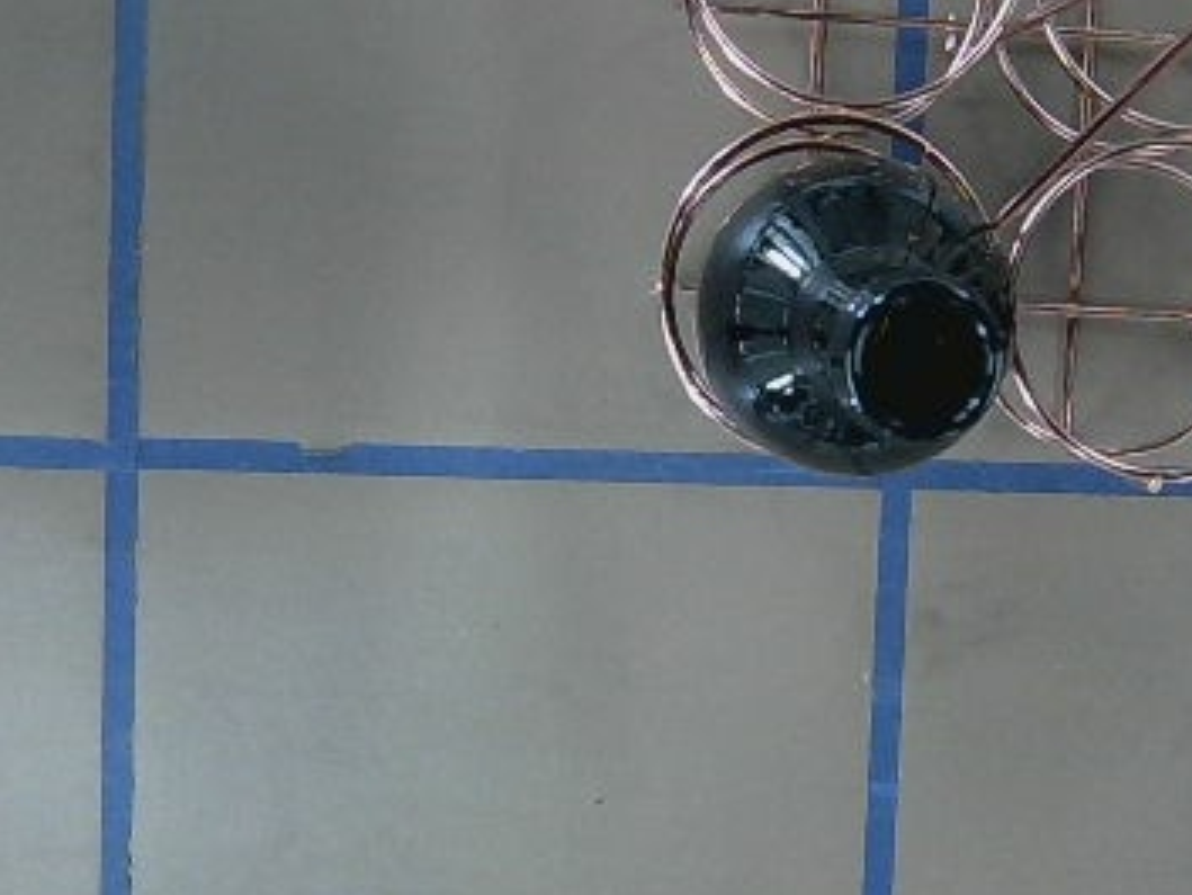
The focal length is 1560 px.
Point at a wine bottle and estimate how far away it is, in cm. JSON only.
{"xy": [791, 342], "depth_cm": 32.0}
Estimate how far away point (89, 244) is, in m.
0.481
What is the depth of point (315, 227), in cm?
48.5
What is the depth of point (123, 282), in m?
0.483
